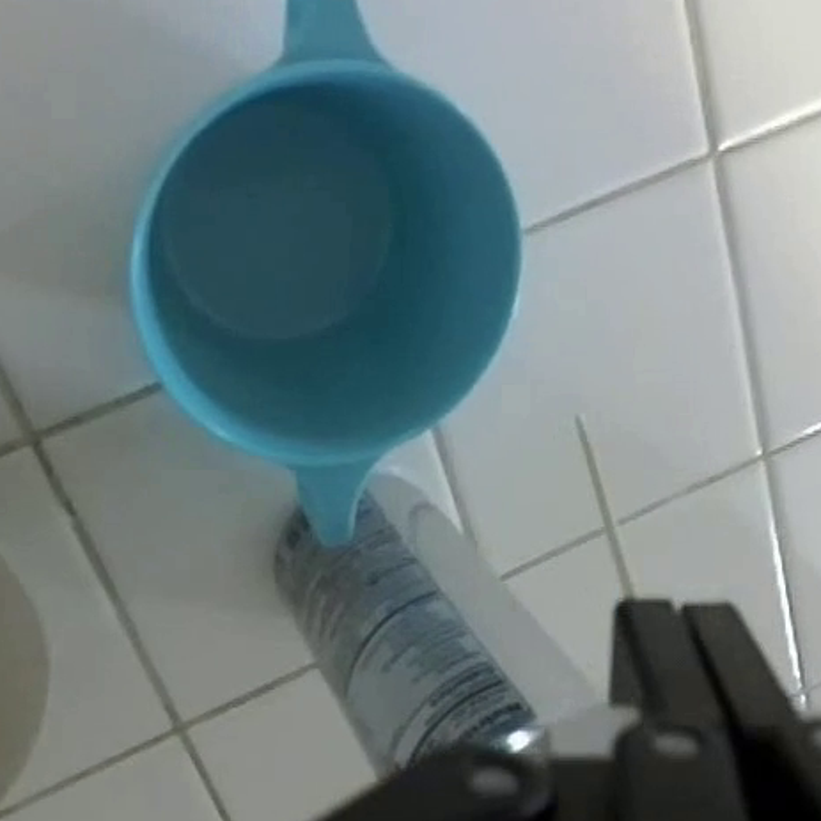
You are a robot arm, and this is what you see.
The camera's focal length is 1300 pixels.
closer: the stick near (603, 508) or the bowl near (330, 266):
bowl
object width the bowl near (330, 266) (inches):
4.0
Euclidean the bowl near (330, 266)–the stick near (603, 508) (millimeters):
131
